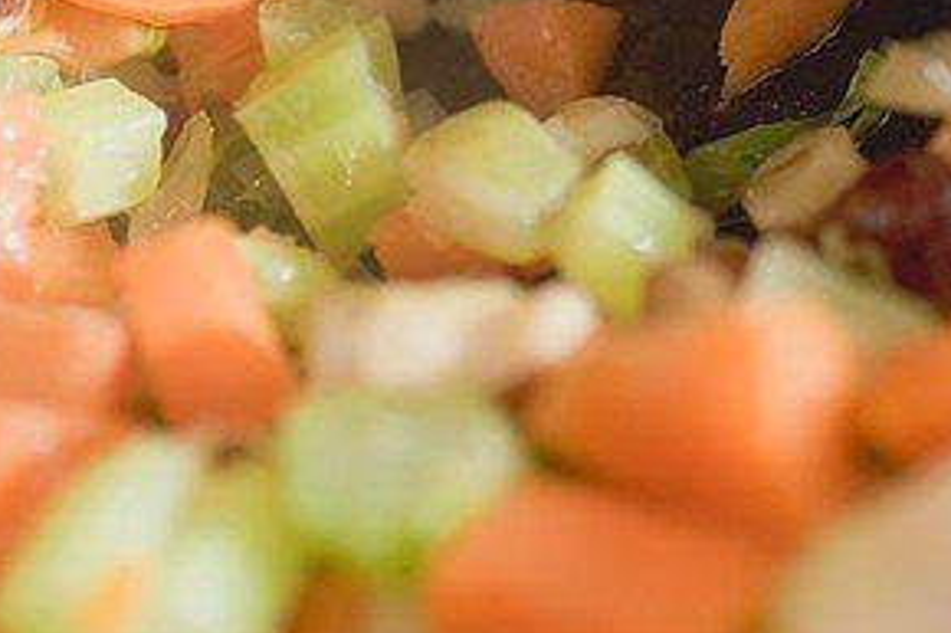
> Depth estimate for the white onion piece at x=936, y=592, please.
23.1cm
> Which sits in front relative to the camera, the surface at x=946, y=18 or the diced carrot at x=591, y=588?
The diced carrot at x=591, y=588
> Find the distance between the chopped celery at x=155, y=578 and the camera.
24.5cm
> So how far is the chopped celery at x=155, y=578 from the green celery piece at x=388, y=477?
1.4cm
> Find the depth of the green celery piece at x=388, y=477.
24.7cm
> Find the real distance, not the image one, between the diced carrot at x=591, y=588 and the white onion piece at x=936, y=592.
1.9cm
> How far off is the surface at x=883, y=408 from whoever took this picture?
24.6cm
